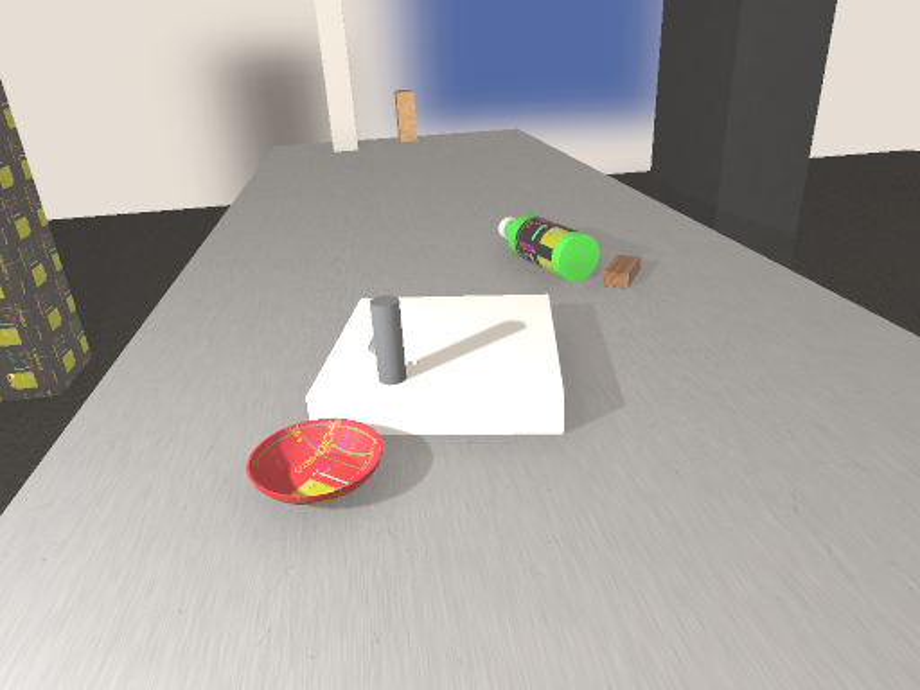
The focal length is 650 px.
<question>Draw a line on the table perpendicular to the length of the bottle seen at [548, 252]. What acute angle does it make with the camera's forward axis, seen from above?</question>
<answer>64°</answer>
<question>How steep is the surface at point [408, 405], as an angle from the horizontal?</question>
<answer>87°</answer>
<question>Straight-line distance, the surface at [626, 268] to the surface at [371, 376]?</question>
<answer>38 cm</answer>
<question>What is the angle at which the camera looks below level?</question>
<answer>25°</answer>
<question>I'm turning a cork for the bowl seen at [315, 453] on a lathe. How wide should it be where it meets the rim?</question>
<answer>9 cm</answer>
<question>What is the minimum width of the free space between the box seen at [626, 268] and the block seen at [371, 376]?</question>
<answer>13 cm</answer>
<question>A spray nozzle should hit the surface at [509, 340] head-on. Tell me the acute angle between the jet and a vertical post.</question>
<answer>0°</answer>
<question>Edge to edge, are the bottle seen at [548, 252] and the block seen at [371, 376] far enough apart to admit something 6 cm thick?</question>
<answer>yes</answer>
